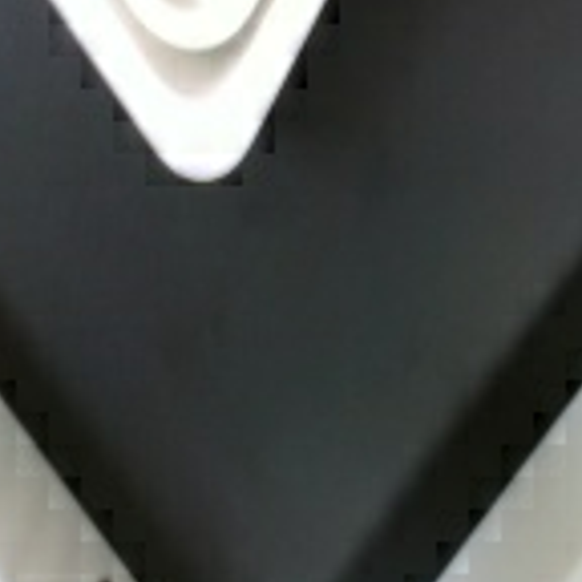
How much distance separates the camera from the point at (155,66)? Estimated at 12.4 centimeters.
Estimate depth: the point at (442,103). Approximately 15.1 centimeters.
distance camera the point at (333,135) Close to 15.2 centimeters.
